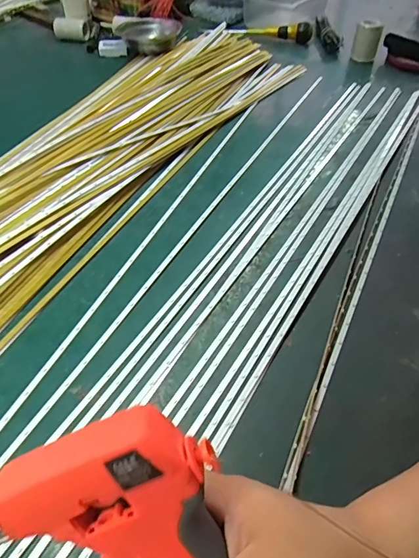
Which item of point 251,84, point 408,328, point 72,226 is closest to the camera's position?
point 408,328

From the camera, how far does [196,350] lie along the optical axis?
16.11 inches

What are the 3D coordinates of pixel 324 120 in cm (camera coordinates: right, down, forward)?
(18.6, -25.5, 68.0)

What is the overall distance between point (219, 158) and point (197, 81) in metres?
0.18

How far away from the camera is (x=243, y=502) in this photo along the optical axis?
0.21 m

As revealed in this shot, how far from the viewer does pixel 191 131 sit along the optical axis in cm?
64.6

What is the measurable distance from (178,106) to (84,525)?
60.8 cm

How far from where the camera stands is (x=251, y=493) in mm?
213

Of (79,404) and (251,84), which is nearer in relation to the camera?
(79,404)

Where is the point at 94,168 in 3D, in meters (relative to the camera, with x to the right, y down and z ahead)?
(-0.149, -0.143, 0.545)

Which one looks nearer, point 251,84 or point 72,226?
point 72,226

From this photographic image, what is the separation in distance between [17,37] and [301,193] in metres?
0.78

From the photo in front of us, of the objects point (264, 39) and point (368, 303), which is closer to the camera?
point (368, 303)

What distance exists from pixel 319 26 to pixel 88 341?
2.806ft

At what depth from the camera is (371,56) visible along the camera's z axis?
82.6 cm

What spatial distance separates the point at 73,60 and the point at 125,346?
0.70m

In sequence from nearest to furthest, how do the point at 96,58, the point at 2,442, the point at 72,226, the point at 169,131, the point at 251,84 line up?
the point at 2,442
the point at 72,226
the point at 169,131
the point at 251,84
the point at 96,58

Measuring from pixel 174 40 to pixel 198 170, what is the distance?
0.43 m

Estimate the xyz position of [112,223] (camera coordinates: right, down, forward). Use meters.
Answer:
(-0.119, -0.068, 0.517)

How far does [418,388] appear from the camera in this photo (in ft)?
1.25

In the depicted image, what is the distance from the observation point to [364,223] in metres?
0.51

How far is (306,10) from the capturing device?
97.3 centimetres

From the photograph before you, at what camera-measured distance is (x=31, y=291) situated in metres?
0.44
